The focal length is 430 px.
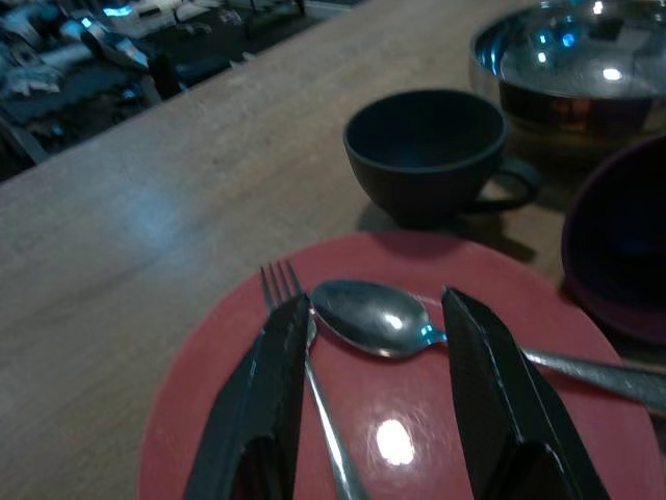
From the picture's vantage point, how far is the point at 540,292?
0.222 meters

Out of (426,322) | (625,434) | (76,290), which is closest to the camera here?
(625,434)

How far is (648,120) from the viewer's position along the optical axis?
9.43 inches

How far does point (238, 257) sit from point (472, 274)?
0.512 feet

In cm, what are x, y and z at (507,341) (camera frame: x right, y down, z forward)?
(3.3, 1.7, 8.0)

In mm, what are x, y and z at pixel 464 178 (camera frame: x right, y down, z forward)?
(71, -39, 232)

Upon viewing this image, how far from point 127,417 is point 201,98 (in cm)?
39.3

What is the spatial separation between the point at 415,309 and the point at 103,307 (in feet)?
0.684

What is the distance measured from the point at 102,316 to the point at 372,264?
0.596 ft

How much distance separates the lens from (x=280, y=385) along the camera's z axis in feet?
0.233

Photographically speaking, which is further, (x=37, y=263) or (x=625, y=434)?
(x=37, y=263)

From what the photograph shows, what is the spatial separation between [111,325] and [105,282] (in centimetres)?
4.5

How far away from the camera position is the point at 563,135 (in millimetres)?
270

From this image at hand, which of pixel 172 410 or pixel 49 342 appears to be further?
pixel 49 342

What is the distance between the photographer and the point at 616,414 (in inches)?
6.94

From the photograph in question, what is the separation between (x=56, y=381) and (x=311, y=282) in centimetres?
16.1

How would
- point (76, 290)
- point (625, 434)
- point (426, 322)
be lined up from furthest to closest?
1. point (76, 290)
2. point (426, 322)
3. point (625, 434)

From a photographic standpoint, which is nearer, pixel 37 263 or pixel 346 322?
pixel 346 322

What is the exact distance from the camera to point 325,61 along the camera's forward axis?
52.1cm

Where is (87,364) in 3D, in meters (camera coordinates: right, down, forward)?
(-0.149, 0.069, 0.253)

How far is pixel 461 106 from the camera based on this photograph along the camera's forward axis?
27.7 cm

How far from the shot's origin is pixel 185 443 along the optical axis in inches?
7.81

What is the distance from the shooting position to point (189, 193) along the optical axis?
0.366 metres
